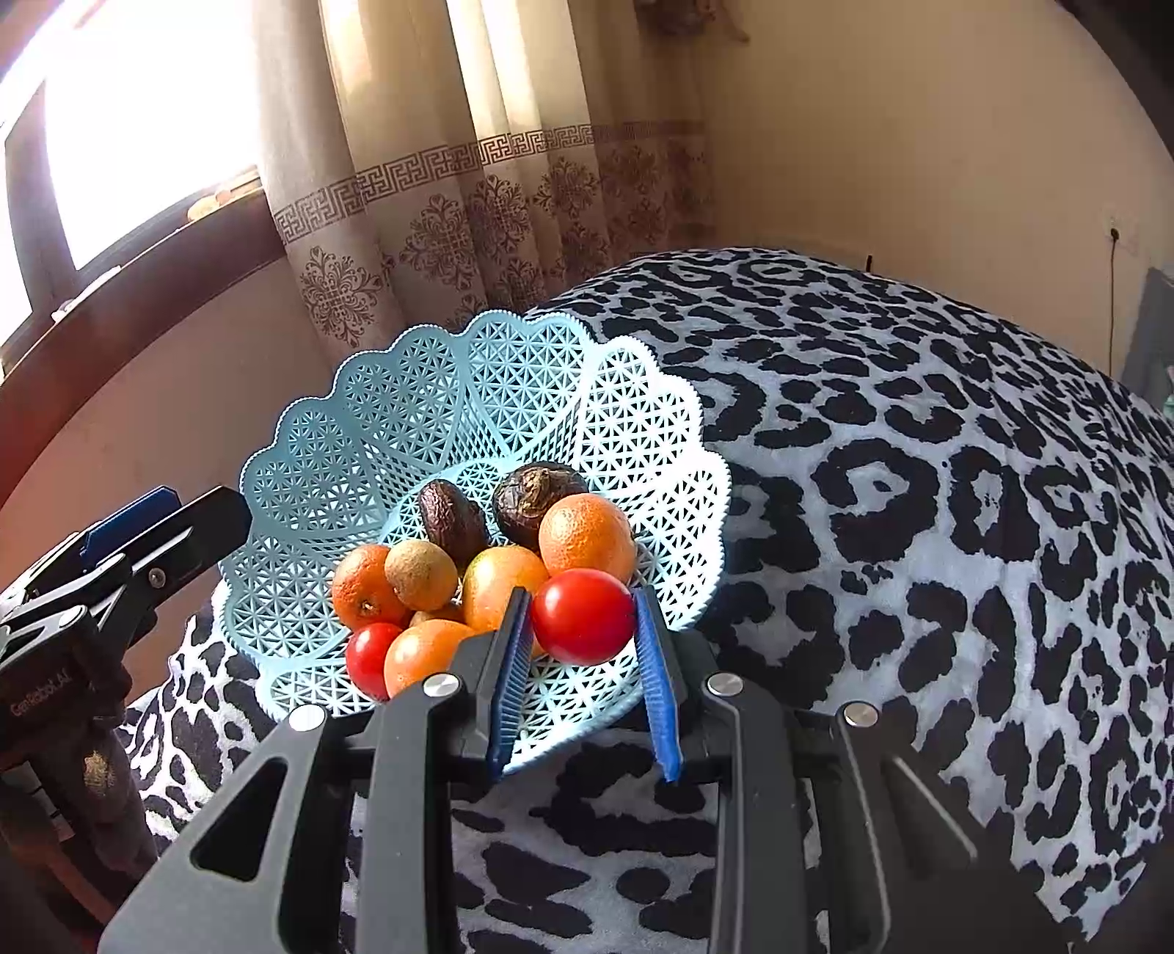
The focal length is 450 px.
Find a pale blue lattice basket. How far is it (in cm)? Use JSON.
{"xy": [507, 392], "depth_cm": 24.1}
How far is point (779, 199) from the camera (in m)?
1.210
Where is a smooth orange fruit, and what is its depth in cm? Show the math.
Pixel: (585, 531)
Edges: (539, 531), (633, 541)
Size in pixels = √((633 - 539)² + (541 - 531)²) = 95 px
Real size ≈ 3.4 cm
Depth = focal length · real size / size in pixels = 450 · 3.4 / 95 = 16.1 cm
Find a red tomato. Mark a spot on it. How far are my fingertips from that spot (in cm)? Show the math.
Where the fingertips would meet: pixel (587, 608), depth ≈ 12.9 cm
Red tomato: pixel (580, 614), depth ≈ 11.0 cm
Forward = object depth - fingertip depth = 11.0 - 12.9 = -1.9 cm
Right of the fingertips ≈ -0.2 cm
Down from the fingertips ≈ -0.4 cm
Distance = √(forward² + right² + down²) = √((-1.9)² + (-0.2)² + (-0.4)²) = 2.0 cm
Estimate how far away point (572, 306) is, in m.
0.342
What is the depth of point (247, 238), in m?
0.413
